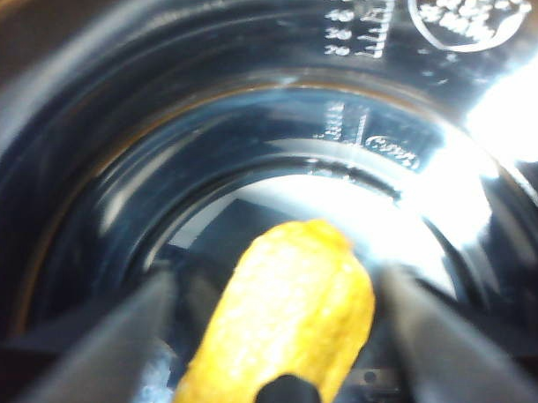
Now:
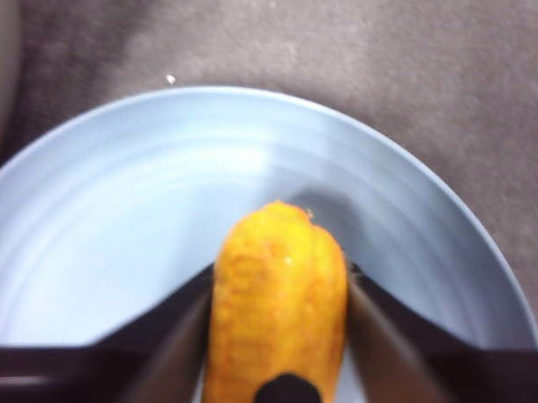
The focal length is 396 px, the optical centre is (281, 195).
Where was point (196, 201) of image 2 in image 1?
out of view
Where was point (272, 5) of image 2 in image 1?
out of view
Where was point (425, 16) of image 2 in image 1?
out of view
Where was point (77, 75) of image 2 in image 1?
out of view
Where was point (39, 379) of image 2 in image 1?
on the gripper
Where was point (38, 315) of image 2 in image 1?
out of view
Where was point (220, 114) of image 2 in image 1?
out of view
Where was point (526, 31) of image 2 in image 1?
out of view
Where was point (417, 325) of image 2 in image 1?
on the gripper
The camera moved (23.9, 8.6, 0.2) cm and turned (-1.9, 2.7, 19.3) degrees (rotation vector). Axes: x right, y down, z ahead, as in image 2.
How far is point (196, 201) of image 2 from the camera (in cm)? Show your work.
In image 1: out of view, so can't triangulate
Depth ≈ 13.5 cm
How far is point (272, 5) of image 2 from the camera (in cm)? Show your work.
In image 1: out of view, so can't triangulate
Depth ≈ 15.2 cm
